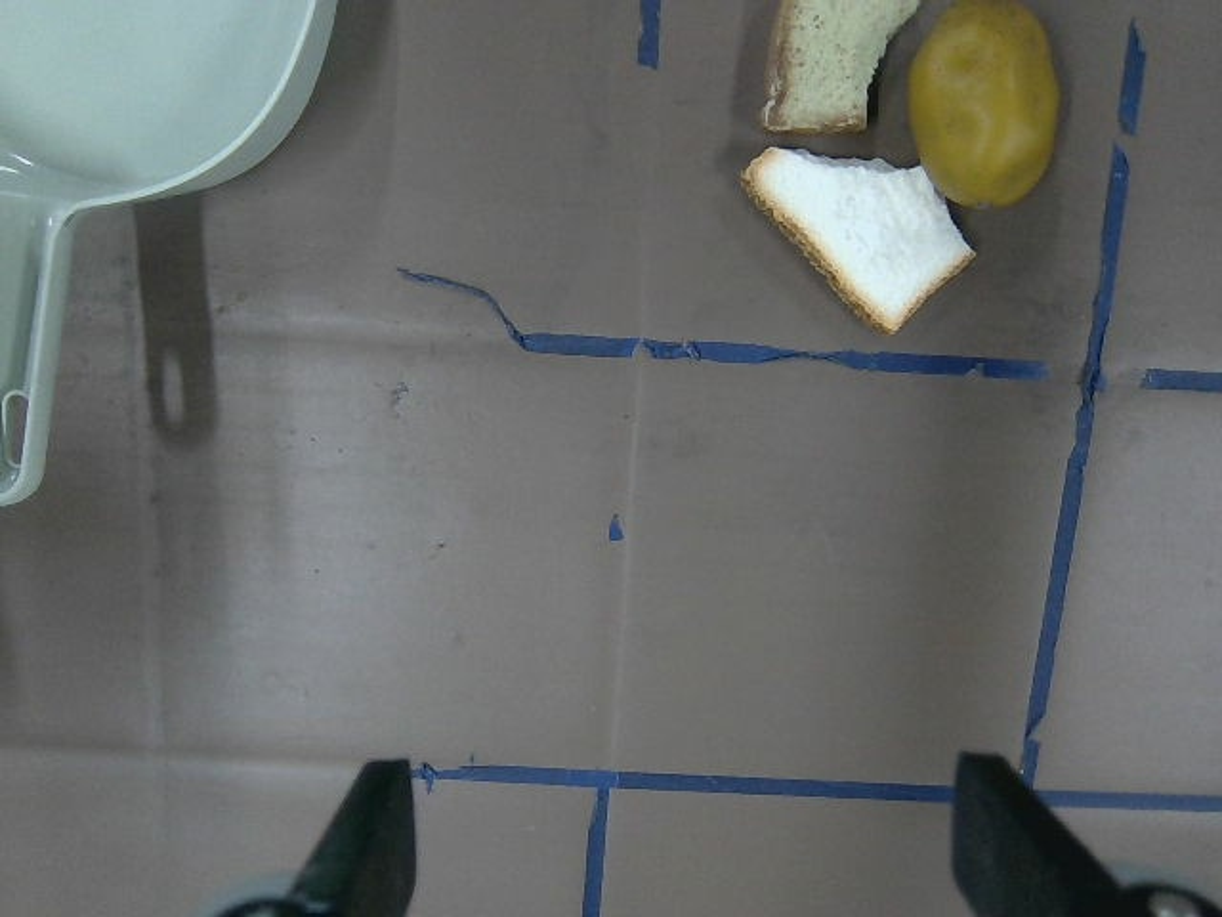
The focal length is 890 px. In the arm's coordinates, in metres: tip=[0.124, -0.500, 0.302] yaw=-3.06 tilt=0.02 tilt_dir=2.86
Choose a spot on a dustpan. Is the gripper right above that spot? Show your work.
Dustpan: at (134, 100)
Spot straight below the gripper: (629, 499)
Error right in the image ≈ -0.234 m
Error up in the image ≈ 0.205 m
Image right, in the arm's axes = (cos(yaw), sin(yaw)) = (cos(-3.06), sin(-3.06)) = (-0.997, -0.082)
Image up, in the arm's axes = (-sin(yaw), cos(yaw)) = (0.082, -0.997)
Move = error right * image right + error up * image up = -0.234 * (-0.997, -0.082) + 0.205 * (0.082, -0.997) = (0.250, -0.185) m
Target = tip + move = (0.124, -0.500) + (0.250, -0.185) = (0.374, -0.685) m
Distance to move = sqrt(0.250^2 + (-0.185)^2) = 0.311 m
Lined up (within 0.02 m)? 0.311 >= 0.02, so no
